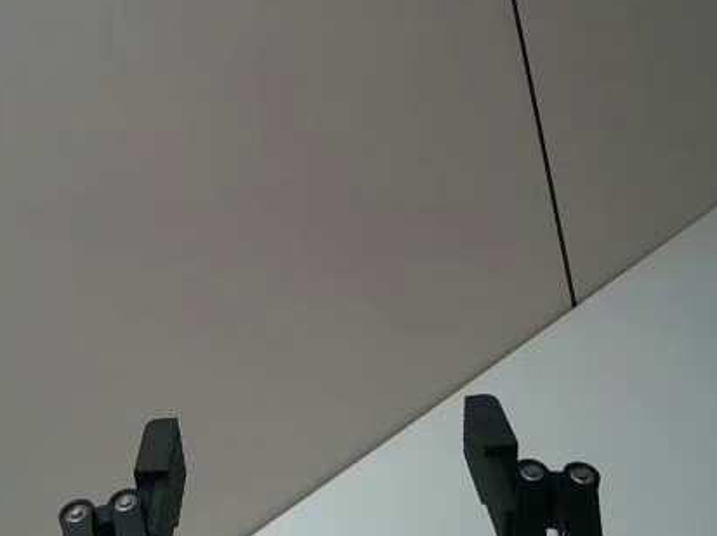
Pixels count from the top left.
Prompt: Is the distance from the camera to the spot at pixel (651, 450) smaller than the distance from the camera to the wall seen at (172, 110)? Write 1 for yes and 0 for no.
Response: 0

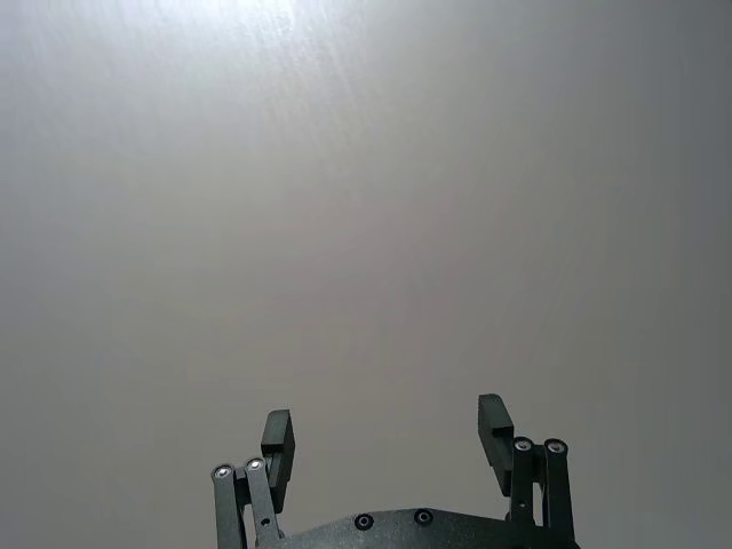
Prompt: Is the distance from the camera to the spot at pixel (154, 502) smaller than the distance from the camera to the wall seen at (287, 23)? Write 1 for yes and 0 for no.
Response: 1

